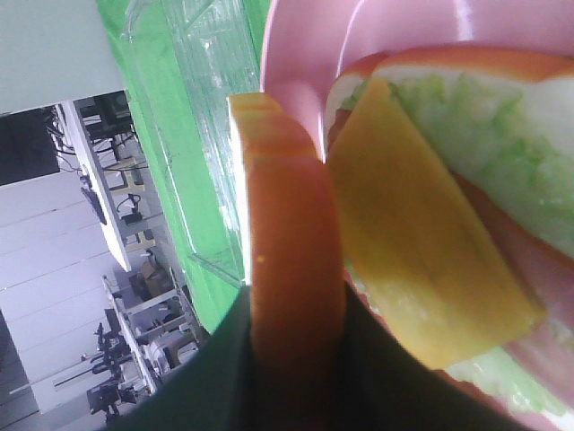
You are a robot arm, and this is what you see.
Out of the crust @ (288, 261) and the surface at (40, 21), which one is the farther away?
A: the surface at (40, 21)
B: the crust @ (288, 261)
A: the surface at (40, 21)
Along the viewing direction, how far away is the surface at (541, 312)?
A: 6 cm
B: 12 cm
B: 12 cm
Straight-line distance, the surface at (8, 21) to the crust @ (288, 261)?
A: 71 cm
B: 34 cm
A: 71 cm
